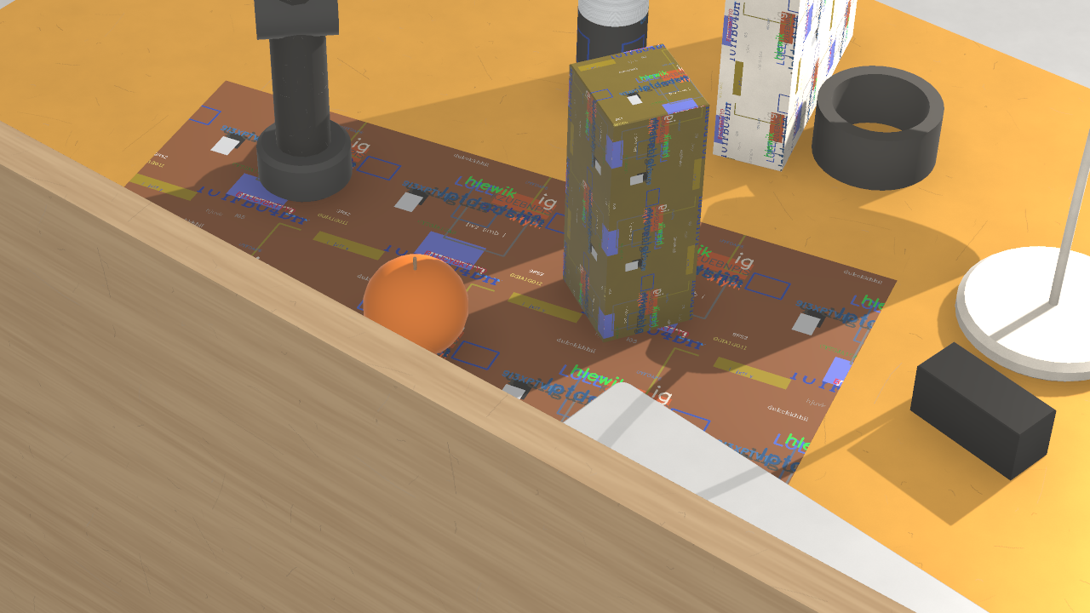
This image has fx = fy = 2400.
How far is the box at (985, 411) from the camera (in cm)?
161.0
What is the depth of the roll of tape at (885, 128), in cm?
184.3
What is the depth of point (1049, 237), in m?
1.816
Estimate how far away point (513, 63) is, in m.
1.972
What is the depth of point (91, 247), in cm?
95.4
